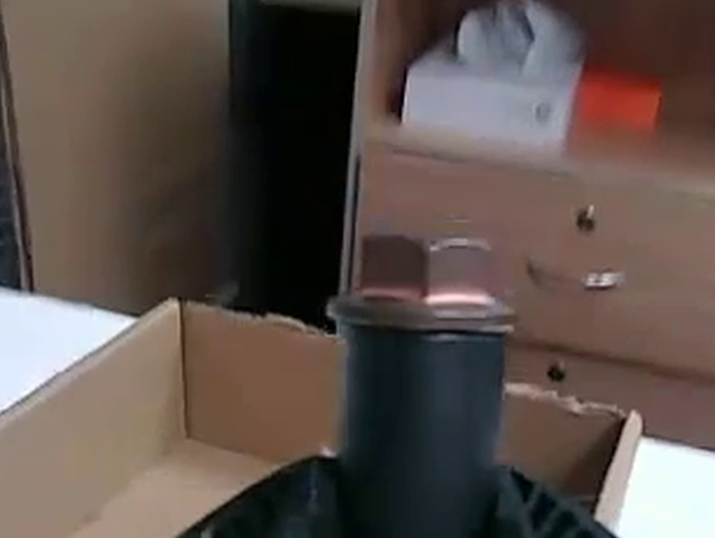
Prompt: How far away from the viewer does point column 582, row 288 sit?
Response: approximately 110.4 cm

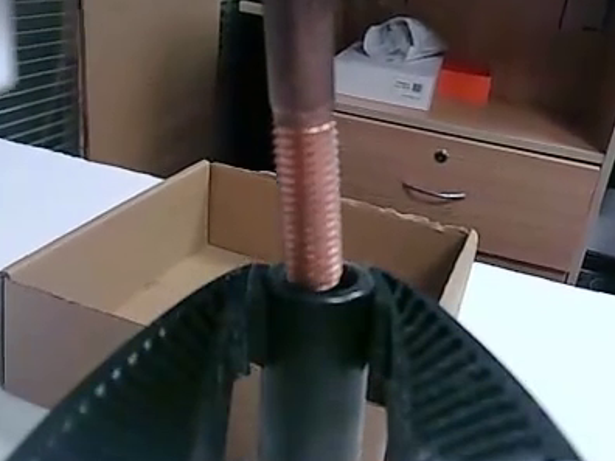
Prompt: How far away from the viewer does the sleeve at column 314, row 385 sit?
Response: approximately 12.5 cm

